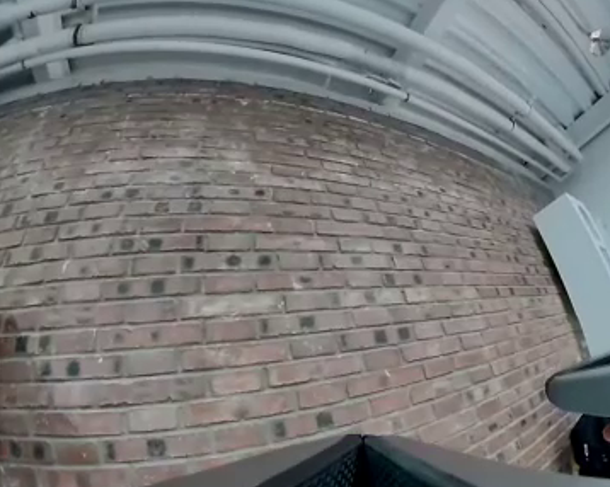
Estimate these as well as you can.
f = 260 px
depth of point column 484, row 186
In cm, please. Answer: Roughly 130.3 cm
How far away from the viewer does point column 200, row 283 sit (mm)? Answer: Roughly 624 mm
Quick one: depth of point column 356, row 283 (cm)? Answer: Roughly 71.2 cm
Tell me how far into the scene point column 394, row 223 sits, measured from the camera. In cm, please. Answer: Roughly 89.0 cm
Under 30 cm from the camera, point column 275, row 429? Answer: No
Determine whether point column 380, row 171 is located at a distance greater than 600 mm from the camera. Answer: Yes
